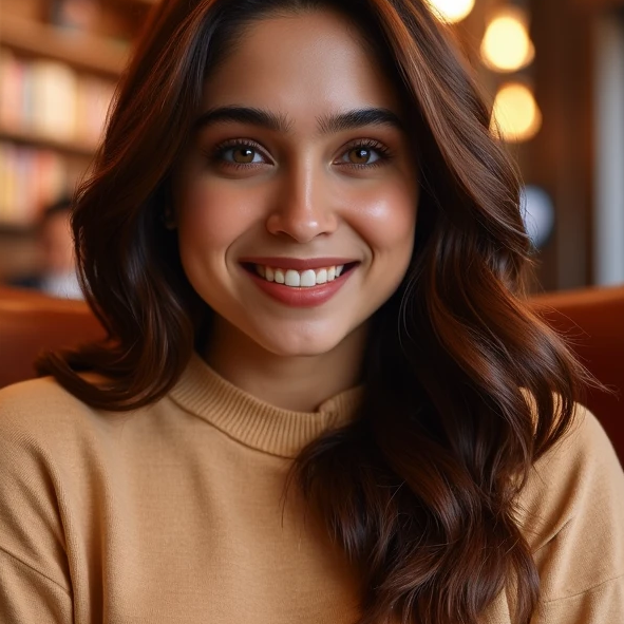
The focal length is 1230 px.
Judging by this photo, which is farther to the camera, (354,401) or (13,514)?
(354,401)

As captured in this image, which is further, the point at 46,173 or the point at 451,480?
the point at 46,173

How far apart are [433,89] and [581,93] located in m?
5.06

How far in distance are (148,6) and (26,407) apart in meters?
4.70

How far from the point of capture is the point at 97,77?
5.55 meters

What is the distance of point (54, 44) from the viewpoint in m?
5.17

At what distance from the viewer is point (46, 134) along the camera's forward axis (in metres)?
5.13

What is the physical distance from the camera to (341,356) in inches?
52.5

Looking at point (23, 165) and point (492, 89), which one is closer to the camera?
point (23, 165)

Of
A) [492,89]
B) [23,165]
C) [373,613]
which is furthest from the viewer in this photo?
[492,89]

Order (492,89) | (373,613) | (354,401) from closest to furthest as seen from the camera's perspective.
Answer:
1. (373,613)
2. (354,401)
3. (492,89)

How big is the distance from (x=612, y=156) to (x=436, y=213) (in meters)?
4.97

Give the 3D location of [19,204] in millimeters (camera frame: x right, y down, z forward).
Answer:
(-1226, -451, 5162)

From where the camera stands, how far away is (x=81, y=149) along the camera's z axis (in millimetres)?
5377

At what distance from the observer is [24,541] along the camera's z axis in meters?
1.11

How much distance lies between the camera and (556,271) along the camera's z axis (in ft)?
20.0

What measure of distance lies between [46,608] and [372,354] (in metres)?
0.45

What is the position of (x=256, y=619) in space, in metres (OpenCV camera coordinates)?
(-0.05, 0.27, 1.10)

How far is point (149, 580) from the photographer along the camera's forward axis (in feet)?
3.69

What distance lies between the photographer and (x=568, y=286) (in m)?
6.14

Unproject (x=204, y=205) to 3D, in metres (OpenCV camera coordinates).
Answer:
(-0.10, -0.10, 1.20)

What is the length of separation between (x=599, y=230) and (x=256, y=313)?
16.4 feet

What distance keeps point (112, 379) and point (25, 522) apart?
20 cm
